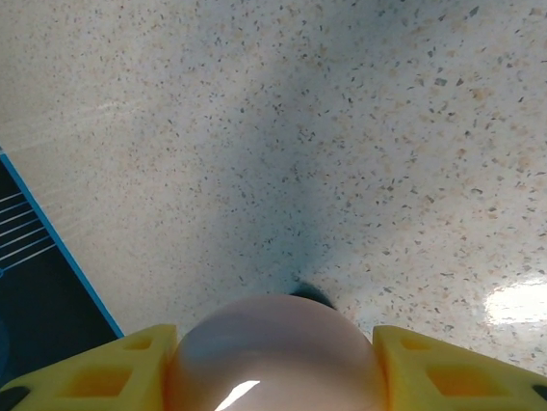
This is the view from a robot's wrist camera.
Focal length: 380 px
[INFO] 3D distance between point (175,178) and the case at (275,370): 27 centimetres
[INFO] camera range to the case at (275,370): 8 centimetres
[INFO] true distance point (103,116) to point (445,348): 36 centimetres
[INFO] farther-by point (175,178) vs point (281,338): 25 centimetres
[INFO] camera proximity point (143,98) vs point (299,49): Point (299,49)
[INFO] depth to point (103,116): 36 centimetres
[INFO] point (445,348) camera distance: 8 centimetres
